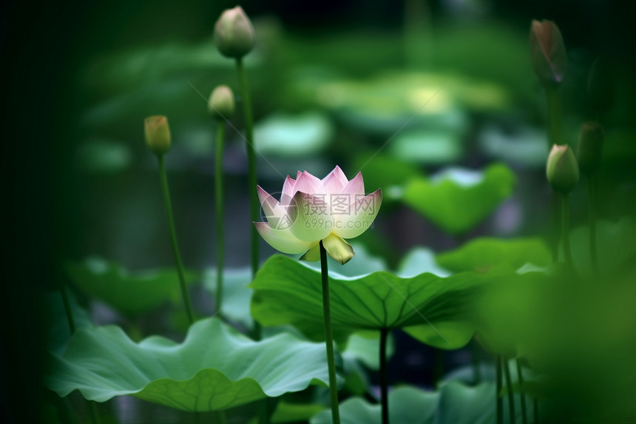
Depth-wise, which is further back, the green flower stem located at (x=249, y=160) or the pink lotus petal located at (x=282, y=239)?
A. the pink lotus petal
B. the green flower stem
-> B
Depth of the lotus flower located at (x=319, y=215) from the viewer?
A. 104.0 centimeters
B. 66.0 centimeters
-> A
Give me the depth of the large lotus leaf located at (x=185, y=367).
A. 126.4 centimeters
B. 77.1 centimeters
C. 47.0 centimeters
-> A
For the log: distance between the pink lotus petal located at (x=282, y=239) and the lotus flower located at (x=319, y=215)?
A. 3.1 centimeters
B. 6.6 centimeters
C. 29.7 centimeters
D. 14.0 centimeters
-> B
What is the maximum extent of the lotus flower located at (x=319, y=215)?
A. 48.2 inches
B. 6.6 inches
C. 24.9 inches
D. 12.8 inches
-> B
